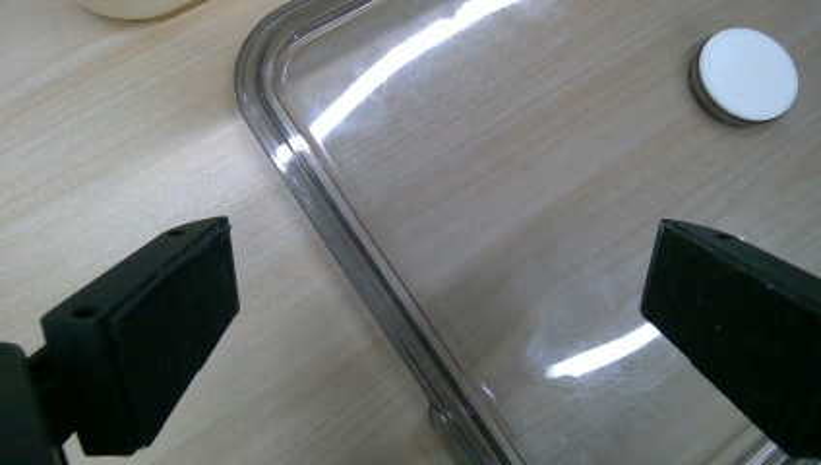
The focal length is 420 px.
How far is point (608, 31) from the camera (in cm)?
15.1
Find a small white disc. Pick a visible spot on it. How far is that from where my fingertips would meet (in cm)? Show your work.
Where the fingertips would meet: at (447, 240), depth ≈ 11.2 cm
Small white disc: at (746, 74), depth ≈ 14.5 cm
Ahead = object depth - fingertip depth = 14.5 - 11.2 = 3.3 cm
Right of the fingertips ≈ 10.7 cm
Down from the fingertips ≈ -5.7 cm
Straight-line distance = sqrt(ahead^2 + right^2 + down^2) = sqrt(3.3^2 + 10.7^2 + (-5.7)^2) = 12.6 cm
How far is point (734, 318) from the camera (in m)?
0.068
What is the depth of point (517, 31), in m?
0.148
